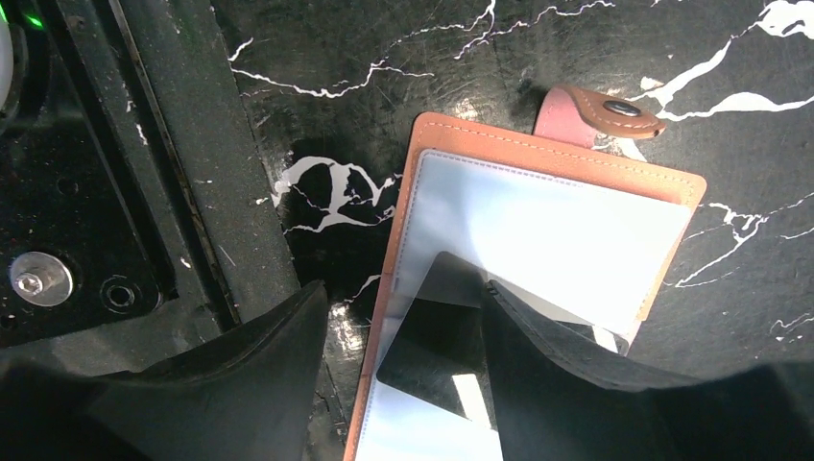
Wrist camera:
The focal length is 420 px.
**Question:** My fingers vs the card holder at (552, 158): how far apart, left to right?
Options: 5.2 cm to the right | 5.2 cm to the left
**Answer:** 5.2 cm to the right

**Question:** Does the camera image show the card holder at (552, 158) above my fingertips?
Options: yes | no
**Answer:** yes

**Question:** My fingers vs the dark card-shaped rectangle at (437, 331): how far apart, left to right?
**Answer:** 1.3 cm to the right

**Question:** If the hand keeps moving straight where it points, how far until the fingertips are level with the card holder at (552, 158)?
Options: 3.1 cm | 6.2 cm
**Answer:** 3.1 cm

